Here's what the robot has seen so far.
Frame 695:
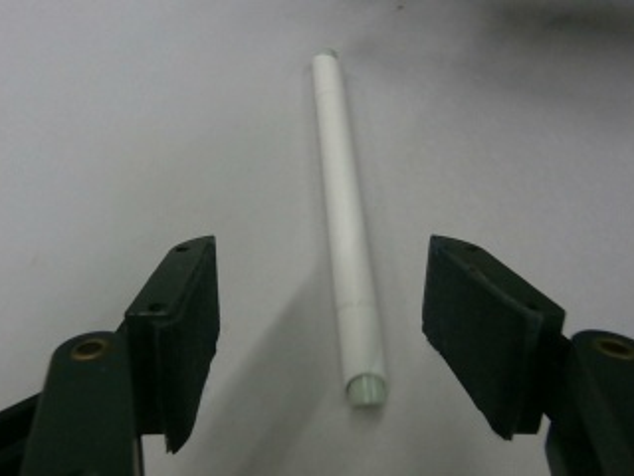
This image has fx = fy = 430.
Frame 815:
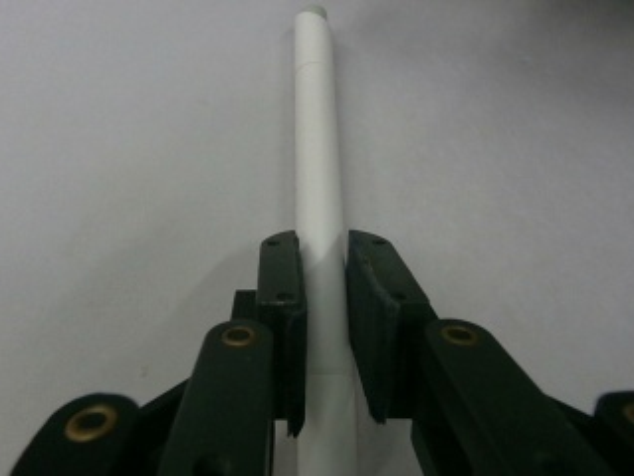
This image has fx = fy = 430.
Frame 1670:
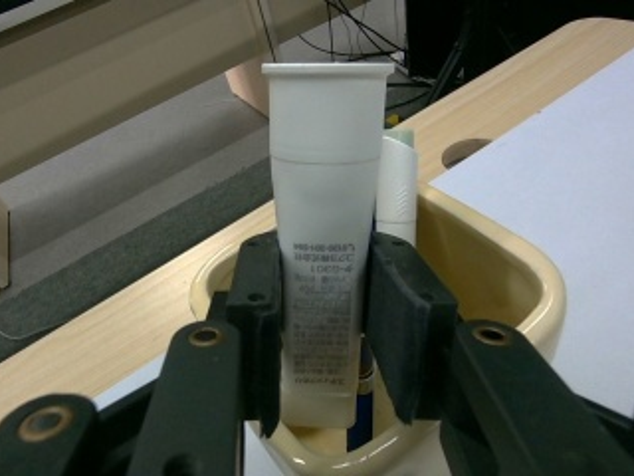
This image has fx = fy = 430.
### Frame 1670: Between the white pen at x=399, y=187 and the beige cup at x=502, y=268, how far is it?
1.4 inches.

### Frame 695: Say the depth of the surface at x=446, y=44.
8.3 inches.

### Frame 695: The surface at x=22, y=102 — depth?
7.1 inches.

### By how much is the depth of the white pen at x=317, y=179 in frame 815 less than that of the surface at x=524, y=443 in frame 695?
1.0 inches.

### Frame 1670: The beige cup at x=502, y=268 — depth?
4.8 inches.

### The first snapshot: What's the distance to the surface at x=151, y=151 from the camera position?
6.7 inches.

